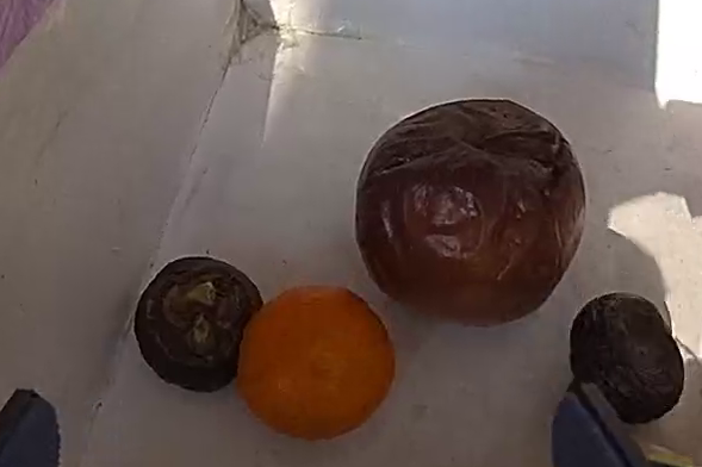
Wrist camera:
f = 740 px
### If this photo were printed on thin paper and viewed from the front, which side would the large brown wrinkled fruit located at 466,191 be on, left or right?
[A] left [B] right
[B]

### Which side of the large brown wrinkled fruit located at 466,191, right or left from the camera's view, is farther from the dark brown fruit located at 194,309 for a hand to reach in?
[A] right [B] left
[A]

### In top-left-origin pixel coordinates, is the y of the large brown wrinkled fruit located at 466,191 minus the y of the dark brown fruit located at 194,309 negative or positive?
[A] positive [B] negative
[B]

